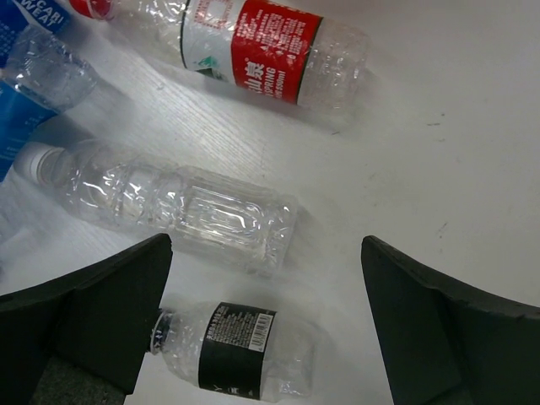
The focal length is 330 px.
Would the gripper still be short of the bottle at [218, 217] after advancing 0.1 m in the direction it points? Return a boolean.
false
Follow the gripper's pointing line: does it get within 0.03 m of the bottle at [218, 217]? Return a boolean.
false
